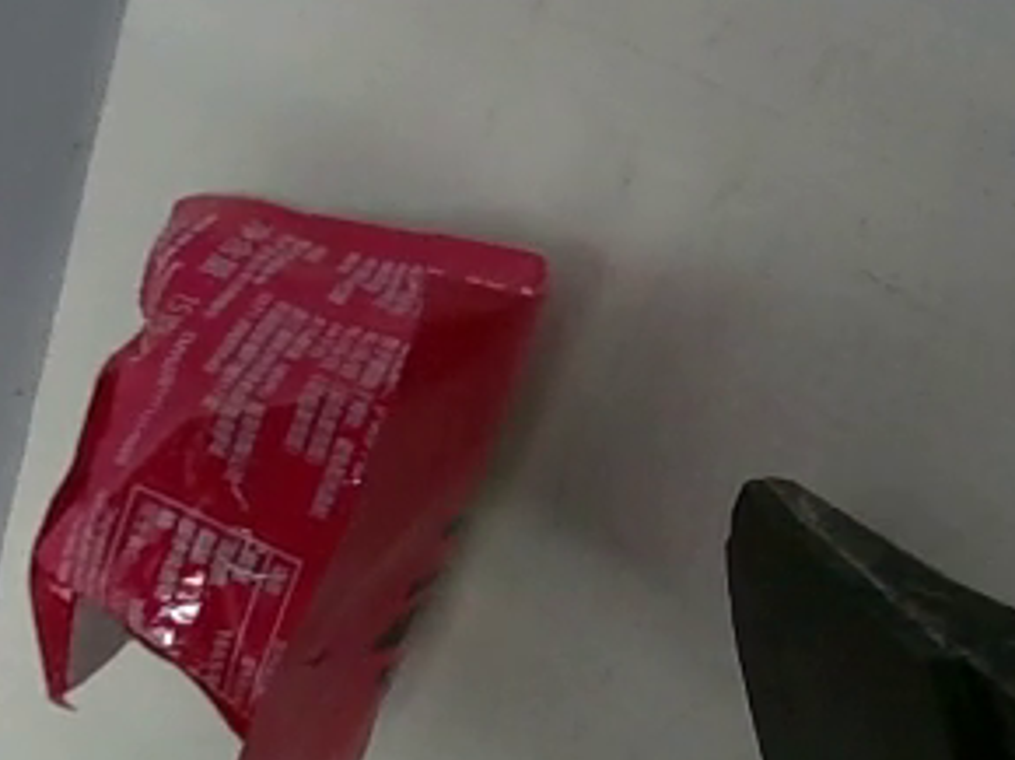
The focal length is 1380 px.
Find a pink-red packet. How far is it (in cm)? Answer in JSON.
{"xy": [288, 436], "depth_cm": 16.2}
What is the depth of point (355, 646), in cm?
17.0
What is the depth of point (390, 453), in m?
0.157
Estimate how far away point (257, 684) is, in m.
0.162
